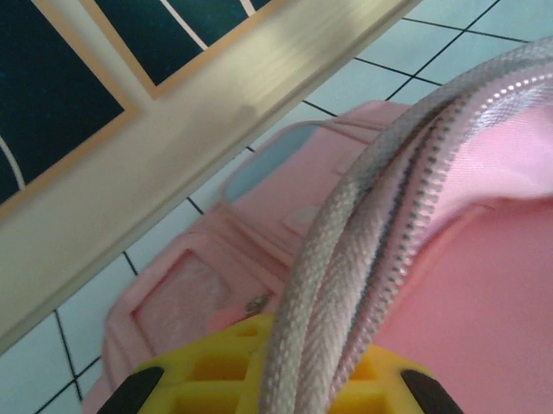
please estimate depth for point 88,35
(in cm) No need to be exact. It's about 32cm away.
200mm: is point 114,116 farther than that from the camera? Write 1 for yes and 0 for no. 1
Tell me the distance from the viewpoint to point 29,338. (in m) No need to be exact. Its depth is about 0.38m.
